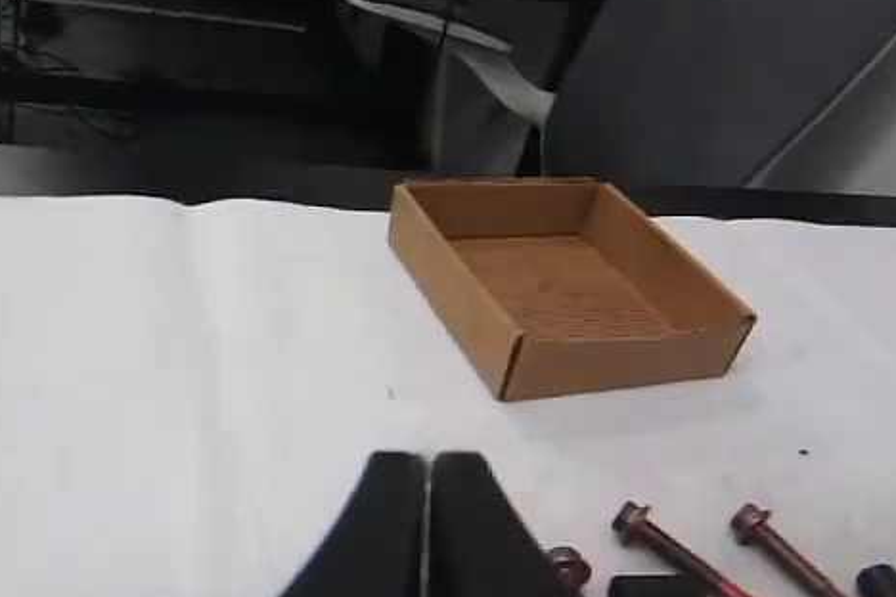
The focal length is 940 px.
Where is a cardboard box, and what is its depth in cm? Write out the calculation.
Position in the image: (554, 280)
Endpoints: (423, 291), (720, 284)
Size in pixels = sqrt((720 - 423)^2 + (291 - 284)^2) = 297 px
Physical size ≈ 16.5 cm
Depth = focal length * physical size / size in pixels = 940 * 16.5 / 297 = 52.2 cm
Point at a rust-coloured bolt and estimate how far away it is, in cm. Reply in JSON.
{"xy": [634, 527], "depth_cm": 38.3}
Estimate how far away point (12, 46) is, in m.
2.379
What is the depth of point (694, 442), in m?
0.461
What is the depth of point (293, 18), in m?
3.007
